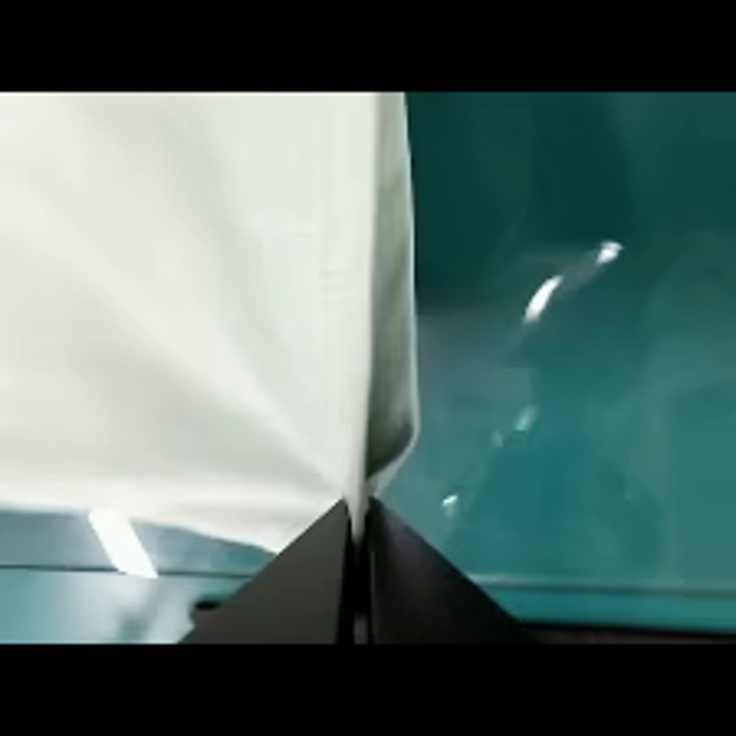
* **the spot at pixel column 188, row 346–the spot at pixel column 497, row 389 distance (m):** 0.107
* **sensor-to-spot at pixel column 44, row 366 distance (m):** 0.291
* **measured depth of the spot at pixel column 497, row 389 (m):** 0.245
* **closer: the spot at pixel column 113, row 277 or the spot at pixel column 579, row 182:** spot at pixel column 579, row 182
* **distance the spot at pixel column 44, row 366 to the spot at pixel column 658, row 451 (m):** 0.223
